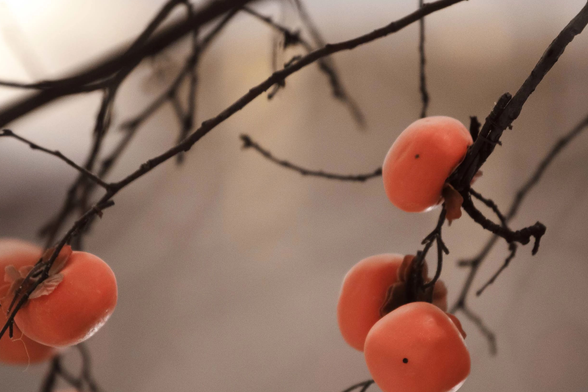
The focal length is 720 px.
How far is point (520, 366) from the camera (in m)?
0.58
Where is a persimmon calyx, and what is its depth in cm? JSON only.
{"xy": [35, 273], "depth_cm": 33.9}
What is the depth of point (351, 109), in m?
0.59
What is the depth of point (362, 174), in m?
0.60
